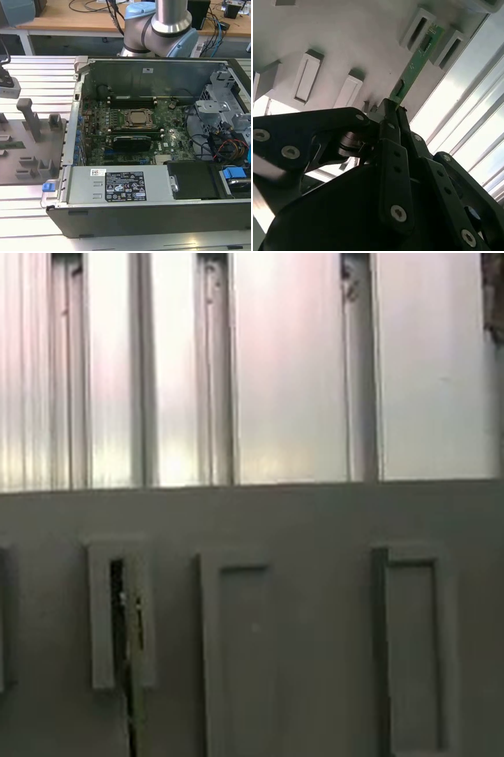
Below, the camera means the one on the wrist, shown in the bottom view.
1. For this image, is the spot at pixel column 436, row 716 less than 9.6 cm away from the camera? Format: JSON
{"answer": false}
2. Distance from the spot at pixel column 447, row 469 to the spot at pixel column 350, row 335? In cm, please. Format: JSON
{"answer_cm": 4.5}
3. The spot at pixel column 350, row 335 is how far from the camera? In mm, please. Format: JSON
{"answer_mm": 265}
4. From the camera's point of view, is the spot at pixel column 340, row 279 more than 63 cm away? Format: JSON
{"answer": false}
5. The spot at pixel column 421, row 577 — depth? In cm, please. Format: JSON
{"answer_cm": 24.3}
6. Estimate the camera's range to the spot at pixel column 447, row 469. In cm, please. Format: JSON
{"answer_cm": 26.4}
